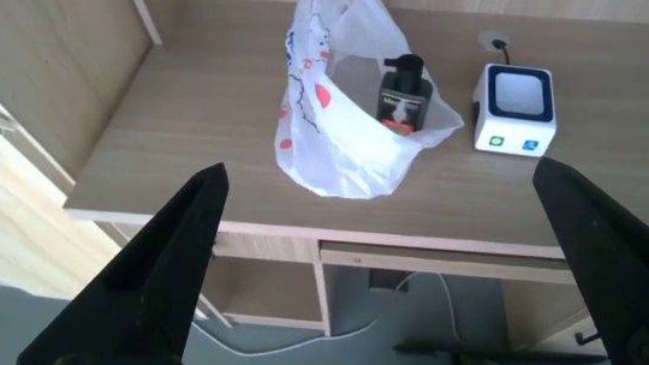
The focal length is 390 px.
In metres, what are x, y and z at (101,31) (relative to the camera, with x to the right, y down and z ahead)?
(-0.298, -0.202, 0.553)

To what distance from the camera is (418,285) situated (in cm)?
108.4

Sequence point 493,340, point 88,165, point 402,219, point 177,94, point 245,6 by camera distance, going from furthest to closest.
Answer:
point 493,340 → point 245,6 → point 177,94 → point 88,165 → point 402,219

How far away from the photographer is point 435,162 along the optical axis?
508 mm

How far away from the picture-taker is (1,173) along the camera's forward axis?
1.696ft

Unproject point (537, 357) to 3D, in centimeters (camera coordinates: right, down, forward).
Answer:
(49.5, 40.6, 90.2)

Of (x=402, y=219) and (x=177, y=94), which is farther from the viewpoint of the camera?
(x=177, y=94)

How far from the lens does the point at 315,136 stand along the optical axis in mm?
469

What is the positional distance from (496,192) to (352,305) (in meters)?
0.67

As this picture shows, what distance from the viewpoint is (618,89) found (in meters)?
0.58

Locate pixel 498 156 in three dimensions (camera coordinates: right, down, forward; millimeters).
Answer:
(225, -33, 512)

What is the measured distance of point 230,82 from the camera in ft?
1.97

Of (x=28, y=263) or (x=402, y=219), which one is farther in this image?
(x=28, y=263)

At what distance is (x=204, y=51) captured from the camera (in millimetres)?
644

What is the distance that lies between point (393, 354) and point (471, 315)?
235 millimetres

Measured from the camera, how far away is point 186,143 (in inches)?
21.06

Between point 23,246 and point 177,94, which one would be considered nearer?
point 177,94

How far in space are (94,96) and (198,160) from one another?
177mm

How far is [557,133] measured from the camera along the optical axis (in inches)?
20.99

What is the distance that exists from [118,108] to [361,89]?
343mm

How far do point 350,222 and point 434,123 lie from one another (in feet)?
0.56

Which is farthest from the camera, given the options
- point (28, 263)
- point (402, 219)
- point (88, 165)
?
point (28, 263)

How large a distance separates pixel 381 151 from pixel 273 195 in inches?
5.81
